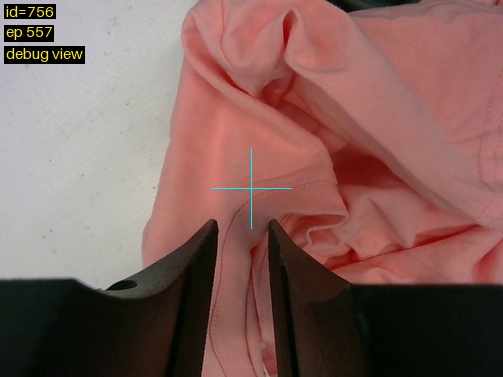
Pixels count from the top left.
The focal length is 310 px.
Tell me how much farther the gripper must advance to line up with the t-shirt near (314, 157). approximately 0.039 m
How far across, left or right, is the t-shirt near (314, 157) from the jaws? right: 0.039 m
